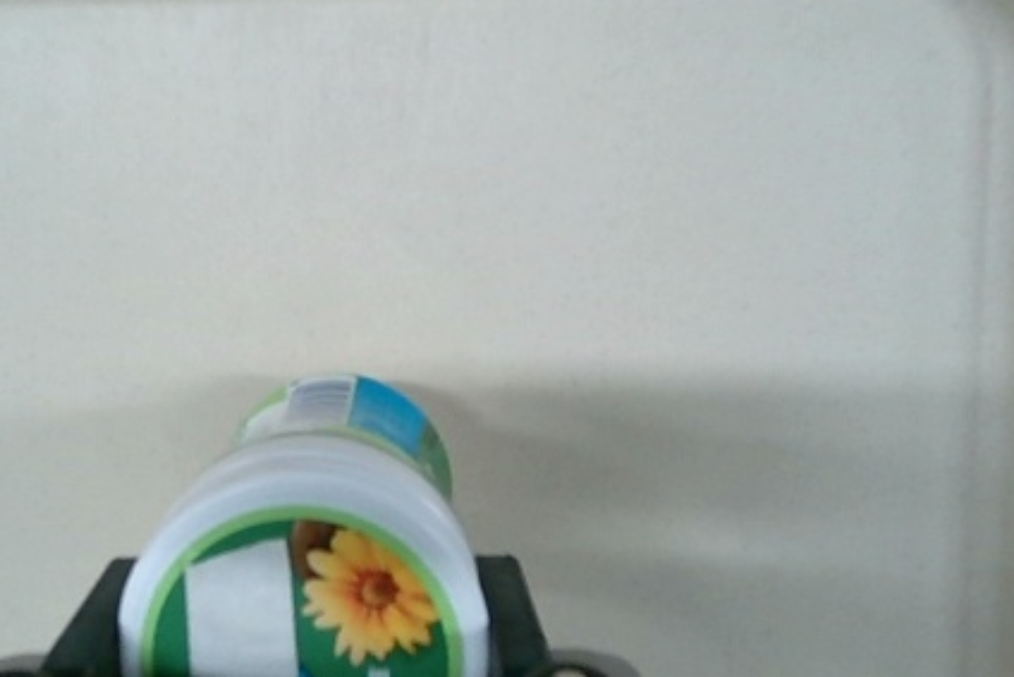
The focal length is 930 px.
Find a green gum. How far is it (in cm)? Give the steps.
Pixel: (304, 656)
Edge pixels: (120, 658), (474, 564)
Apparent span = sqrt((474 - 120)**2 + (658 - 564)**2) = 366 px
Physical span ~ 5.1 cm
Distance from the camera = focal length * physical span / apparent span = 930 * 5.1 / 366 = 13.0 cm
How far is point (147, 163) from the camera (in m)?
0.24
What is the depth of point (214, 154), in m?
0.24
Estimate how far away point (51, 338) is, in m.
0.25
